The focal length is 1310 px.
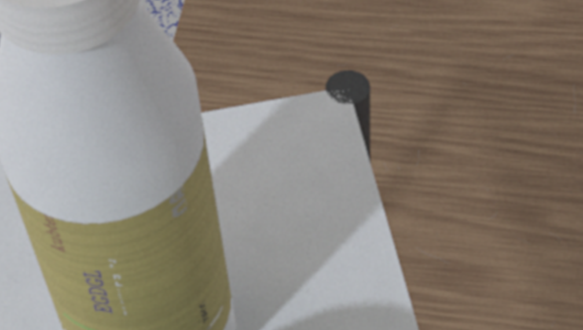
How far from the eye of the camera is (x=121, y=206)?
28.4 cm

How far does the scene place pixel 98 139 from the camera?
0.27 meters

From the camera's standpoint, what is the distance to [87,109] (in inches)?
10.49

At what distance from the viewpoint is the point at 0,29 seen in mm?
259

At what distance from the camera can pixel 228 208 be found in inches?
15.56

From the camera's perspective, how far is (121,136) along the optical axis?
272mm

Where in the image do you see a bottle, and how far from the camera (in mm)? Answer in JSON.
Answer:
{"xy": [103, 147], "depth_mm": 272}

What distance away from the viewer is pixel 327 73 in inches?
44.82
